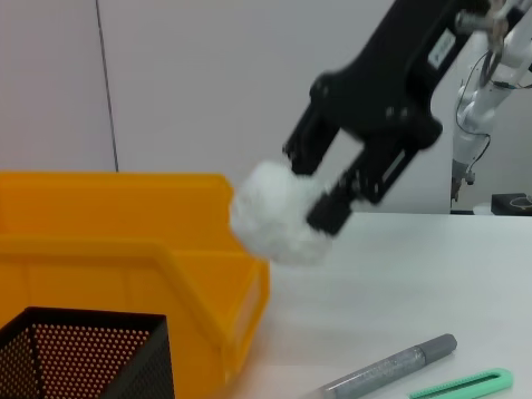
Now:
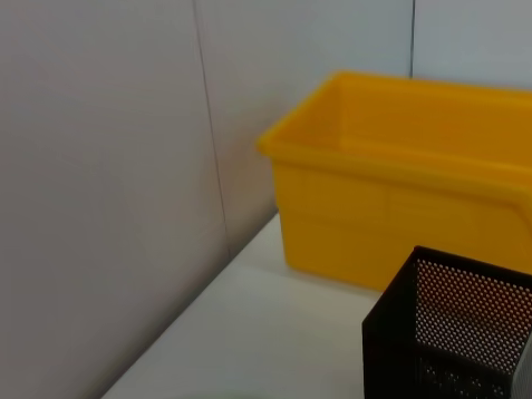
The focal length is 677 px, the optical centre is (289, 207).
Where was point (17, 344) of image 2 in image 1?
out of view
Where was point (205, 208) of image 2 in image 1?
out of view
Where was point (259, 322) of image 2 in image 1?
out of view
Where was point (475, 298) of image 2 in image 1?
[97, 356]
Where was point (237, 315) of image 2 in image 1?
out of view
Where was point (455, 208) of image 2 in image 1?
[96, 278]
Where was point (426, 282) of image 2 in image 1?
[45, 350]
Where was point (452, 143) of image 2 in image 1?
[122, 234]
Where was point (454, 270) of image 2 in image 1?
[70, 327]
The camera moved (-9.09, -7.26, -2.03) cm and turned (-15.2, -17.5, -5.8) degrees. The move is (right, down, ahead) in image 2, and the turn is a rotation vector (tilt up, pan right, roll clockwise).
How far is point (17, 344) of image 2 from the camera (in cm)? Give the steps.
Same point in image 1: out of view, so can't triangulate
Depth ≈ 39.1 cm
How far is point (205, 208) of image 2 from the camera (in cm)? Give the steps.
Same point in image 1: out of view, so can't triangulate
Depth ≈ 52.8 cm
